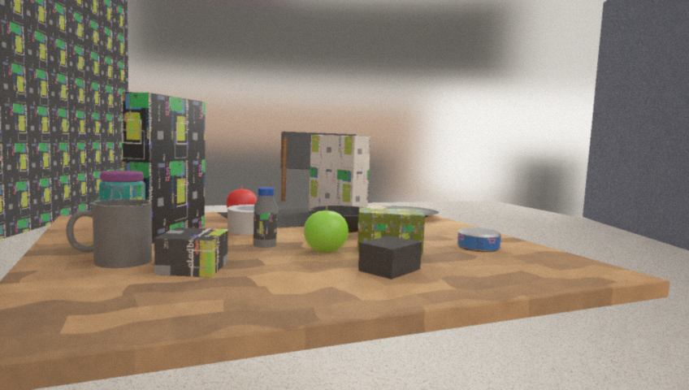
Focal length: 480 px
Q1. Judging by depth only, is the can at (x=478, y=240) nearer to the viewer than the box at (x=389, y=257)?
A1. no

Q2. Judging by depth only, is the spot at (x=107, y=309) nearer to the viewer than the spot at (x=101, y=192)?
A2. yes

Q3. Judging by depth only, is the spot at (x=349, y=197) nearer to the viewer than the spot at (x=226, y=293)?
A3. no

Q4. Judging by depth only, is the spot at (x=200, y=210) nearer to the viewer than the spot at (x=273, y=227)?
A4. no

Q5. What distance separates the spot at (x=142, y=213) from the camera?
A5. 747 mm

